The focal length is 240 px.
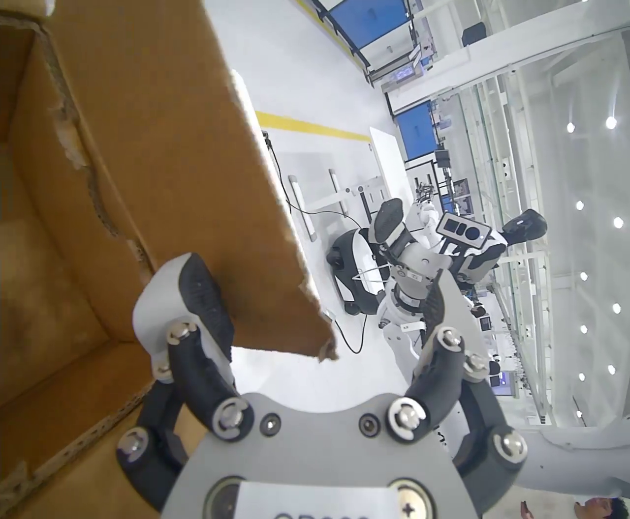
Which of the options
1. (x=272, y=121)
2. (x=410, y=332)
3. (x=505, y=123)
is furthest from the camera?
(x=505, y=123)

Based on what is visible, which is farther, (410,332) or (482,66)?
(482,66)

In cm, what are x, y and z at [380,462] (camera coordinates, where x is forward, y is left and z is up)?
(5.1, -1.4, -4.6)

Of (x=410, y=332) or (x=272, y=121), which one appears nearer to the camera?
(x=410, y=332)

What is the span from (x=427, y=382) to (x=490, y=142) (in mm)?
6873

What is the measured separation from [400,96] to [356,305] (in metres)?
5.254

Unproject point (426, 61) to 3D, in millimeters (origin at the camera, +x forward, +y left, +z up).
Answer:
(4513, -2146, 4018)

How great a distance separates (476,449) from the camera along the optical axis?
62mm

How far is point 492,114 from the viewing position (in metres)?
4.820

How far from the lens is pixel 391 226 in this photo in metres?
0.288

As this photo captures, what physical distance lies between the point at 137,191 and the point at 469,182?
23.012 feet

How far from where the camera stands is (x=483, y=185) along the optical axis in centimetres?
558.2

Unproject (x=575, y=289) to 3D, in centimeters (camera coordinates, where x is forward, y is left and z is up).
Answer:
(500.7, -592.1, -69.6)

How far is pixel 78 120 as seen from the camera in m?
0.121

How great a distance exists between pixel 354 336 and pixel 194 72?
6.962ft

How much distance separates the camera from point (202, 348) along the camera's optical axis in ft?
0.248

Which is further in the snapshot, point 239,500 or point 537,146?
point 537,146

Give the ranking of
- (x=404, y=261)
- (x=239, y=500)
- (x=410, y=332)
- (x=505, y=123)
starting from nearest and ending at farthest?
(x=239, y=500)
(x=404, y=261)
(x=410, y=332)
(x=505, y=123)

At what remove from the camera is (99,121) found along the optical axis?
0.117 m

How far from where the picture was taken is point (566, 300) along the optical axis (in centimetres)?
513.7

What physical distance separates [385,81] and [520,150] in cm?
322.4

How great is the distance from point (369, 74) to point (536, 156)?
3.821m

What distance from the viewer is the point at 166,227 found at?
129 millimetres
